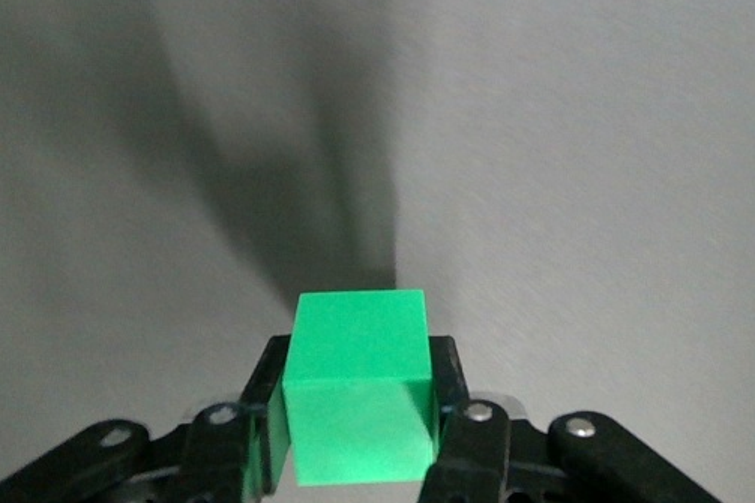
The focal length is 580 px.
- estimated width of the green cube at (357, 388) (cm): 3
